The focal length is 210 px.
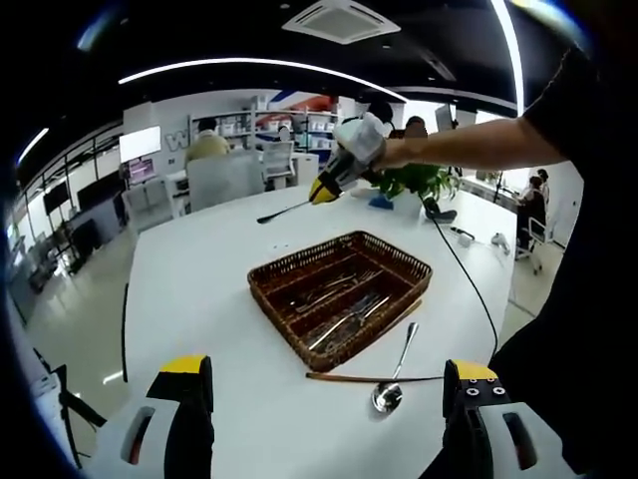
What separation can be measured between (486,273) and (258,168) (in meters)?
1.28

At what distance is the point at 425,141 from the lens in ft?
0.98

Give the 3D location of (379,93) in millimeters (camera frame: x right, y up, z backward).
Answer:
(1334, 4578, -4401)

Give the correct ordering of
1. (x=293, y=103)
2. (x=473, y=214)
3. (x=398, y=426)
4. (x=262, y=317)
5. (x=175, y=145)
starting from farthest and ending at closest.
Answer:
(x=293, y=103)
(x=175, y=145)
(x=473, y=214)
(x=262, y=317)
(x=398, y=426)

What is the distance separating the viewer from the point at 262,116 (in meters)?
3.81

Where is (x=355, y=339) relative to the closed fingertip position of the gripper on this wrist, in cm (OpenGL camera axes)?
(4.0, -7.3, -17.9)

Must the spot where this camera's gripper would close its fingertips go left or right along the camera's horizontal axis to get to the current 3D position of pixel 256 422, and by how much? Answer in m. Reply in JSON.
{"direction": "left", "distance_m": 0.102}

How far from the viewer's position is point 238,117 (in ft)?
11.69

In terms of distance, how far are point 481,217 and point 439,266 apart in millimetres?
801

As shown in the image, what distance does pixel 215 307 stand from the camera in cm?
39.1

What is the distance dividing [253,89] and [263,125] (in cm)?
98.0

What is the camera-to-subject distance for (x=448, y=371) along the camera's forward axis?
0.290ft

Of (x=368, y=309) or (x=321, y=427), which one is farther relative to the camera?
(x=368, y=309)

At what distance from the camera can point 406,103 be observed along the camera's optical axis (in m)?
4.29

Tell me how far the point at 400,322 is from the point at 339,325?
0.403 feet

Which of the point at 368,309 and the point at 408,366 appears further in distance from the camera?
the point at 368,309

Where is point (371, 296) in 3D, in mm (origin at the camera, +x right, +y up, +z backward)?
(85, -81, -436)

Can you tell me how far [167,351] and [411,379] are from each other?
1.419ft

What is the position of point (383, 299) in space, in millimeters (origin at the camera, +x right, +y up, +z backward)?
(110, -87, -430)

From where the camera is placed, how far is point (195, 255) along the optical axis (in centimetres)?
54.7

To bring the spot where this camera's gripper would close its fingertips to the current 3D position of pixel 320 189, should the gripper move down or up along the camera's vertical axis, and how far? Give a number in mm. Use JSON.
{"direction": "up", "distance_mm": 187}

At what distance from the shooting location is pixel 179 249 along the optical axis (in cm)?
56.9

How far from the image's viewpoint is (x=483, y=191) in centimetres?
241.1

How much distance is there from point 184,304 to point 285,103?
531.1 cm

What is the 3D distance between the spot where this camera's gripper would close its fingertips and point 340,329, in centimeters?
25.3

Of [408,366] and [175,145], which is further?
[175,145]

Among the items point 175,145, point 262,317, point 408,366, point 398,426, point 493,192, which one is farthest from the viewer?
point 175,145
